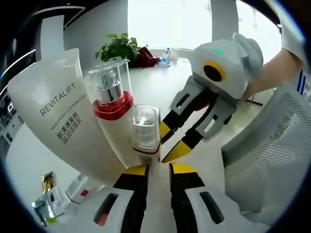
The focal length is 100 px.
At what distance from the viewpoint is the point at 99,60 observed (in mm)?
2094

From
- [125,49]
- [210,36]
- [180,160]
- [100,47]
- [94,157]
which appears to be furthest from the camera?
[100,47]

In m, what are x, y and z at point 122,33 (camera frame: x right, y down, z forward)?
(-0.795, -1.881, 1.651)

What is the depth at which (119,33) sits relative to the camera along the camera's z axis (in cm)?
165.5

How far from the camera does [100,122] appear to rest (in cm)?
8.7

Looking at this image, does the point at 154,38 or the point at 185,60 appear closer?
the point at 185,60

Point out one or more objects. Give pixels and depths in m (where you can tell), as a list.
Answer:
- green plant (119, 48): 0.602 m
- thin red ring (146, 151)
- red band (114, 112)
- white tube printed REVITALIFT (58, 112)
- white perforated basket (271, 145)

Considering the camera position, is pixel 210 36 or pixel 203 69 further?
pixel 210 36

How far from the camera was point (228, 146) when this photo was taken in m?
0.17

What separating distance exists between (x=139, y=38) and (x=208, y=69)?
94.15 inches

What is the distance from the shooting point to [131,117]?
0.10 m

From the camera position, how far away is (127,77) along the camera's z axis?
0.57 meters

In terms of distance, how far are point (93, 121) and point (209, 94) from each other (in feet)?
0.50

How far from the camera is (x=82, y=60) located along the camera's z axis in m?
2.06

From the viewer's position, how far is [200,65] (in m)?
0.10

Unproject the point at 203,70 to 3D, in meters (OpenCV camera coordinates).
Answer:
(0.052, -0.052, 0.101)

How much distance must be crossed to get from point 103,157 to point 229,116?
155 mm

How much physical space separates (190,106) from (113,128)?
0.11 m
